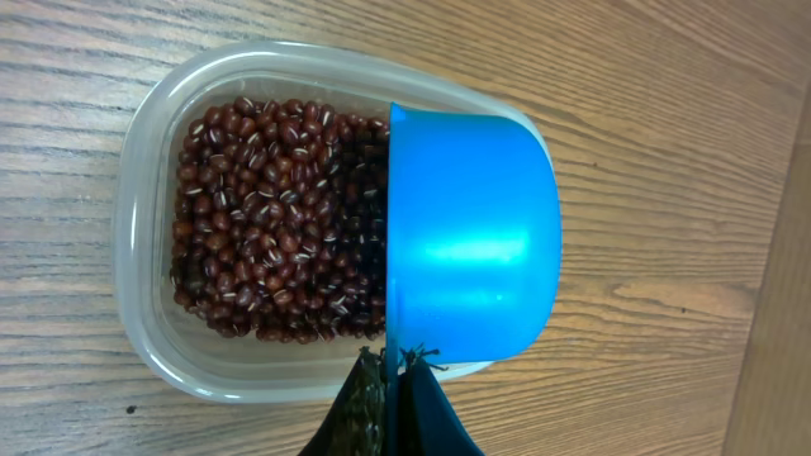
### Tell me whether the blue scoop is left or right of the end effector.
right

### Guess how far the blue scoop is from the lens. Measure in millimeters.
109mm

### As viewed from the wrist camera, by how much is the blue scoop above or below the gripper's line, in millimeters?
up by 30mm

